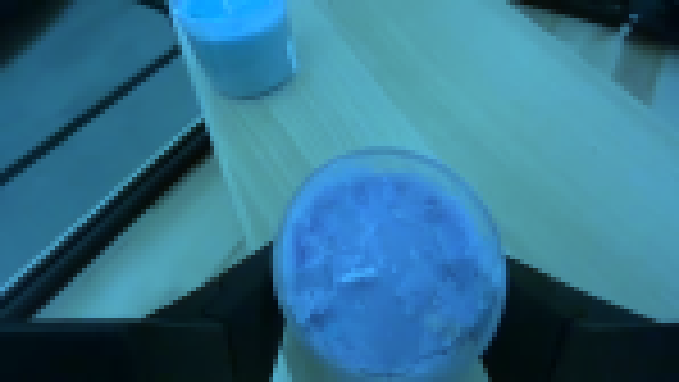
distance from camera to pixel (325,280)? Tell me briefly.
About 7.2 centimeters from the camera.
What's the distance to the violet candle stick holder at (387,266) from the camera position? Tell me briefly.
Its depth is about 7.4 centimeters.
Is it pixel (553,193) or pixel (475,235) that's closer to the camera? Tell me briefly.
I'd say pixel (475,235).
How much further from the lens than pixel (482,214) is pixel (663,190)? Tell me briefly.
Roughly 5.9 centimeters farther from the camera.
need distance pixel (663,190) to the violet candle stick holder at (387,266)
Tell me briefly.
Best guess: 13.6 centimeters.
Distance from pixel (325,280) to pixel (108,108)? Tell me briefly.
Around 190.5 centimeters, point to point.
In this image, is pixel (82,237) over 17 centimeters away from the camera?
Yep.
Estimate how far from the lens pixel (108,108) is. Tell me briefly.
Estimated at 158.5 centimeters.
